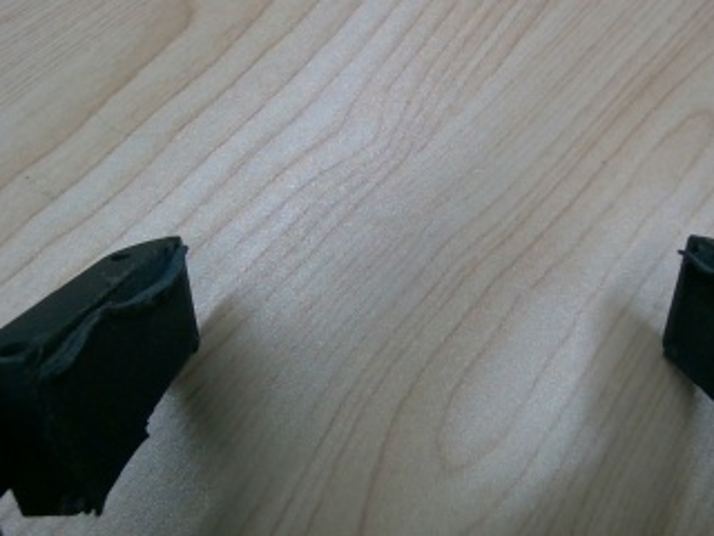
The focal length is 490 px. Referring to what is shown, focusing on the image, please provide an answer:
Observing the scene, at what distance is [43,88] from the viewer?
0.409ft

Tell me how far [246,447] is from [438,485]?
0.115 ft

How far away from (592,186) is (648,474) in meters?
0.060

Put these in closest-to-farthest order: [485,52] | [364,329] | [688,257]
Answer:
[688,257]
[364,329]
[485,52]

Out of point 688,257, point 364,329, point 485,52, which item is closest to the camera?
point 688,257

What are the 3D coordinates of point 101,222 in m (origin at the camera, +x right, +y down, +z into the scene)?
(-0.055, -0.010, 0.109)

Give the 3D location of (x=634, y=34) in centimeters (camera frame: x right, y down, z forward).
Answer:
(7.3, -6.1, 12.1)

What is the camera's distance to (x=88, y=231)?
109 millimetres

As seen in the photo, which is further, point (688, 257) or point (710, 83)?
point (710, 83)

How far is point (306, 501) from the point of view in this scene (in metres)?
0.085

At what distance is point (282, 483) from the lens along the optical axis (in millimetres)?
87

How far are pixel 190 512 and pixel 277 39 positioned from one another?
0.110 meters

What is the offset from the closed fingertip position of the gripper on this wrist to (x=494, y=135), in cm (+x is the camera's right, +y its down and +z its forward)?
(1.4, -3.3, 0.1)

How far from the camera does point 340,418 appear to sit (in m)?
0.090

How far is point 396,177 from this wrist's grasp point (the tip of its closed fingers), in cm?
2.4

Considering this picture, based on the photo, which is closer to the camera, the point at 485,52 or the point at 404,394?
the point at 404,394

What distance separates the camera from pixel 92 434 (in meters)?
0.063

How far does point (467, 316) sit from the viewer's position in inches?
3.77

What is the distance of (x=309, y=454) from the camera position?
8.8cm

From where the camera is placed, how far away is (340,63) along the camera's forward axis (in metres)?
0.122

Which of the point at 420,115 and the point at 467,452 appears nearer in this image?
the point at 467,452

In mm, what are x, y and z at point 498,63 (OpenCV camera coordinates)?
(36, -52, 120)

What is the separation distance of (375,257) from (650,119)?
75mm

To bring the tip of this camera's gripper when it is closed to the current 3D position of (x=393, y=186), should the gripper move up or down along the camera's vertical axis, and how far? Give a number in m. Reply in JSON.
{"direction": "up", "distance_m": 0.020}

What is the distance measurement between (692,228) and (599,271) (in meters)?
0.024

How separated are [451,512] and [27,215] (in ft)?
0.351

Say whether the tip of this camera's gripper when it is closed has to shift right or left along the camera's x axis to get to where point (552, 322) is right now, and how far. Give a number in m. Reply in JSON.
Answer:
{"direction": "right", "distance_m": 0.020}
